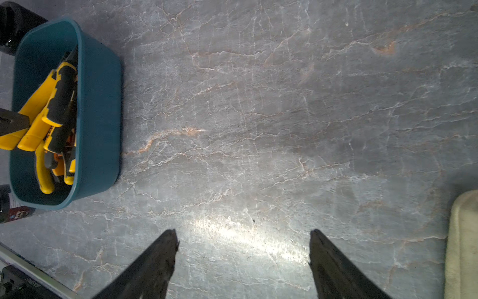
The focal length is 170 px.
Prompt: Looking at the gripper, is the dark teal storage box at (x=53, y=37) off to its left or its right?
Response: left

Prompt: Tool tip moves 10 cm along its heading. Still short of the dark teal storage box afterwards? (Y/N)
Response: Y

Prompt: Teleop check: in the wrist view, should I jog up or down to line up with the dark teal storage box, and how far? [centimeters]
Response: up 11.1 cm

